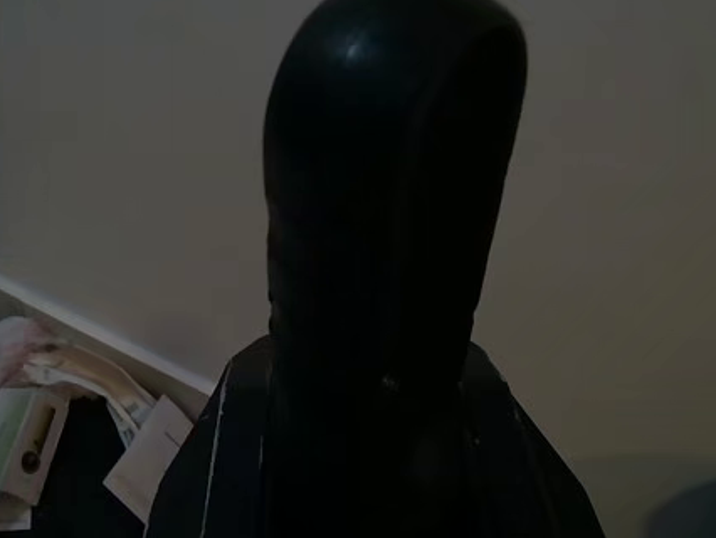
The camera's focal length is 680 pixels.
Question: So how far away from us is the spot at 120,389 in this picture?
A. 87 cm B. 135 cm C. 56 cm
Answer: C

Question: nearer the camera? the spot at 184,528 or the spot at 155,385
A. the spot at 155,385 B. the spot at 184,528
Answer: B

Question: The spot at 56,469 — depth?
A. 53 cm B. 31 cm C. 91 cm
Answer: A

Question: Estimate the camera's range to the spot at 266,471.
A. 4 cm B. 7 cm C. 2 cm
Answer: B

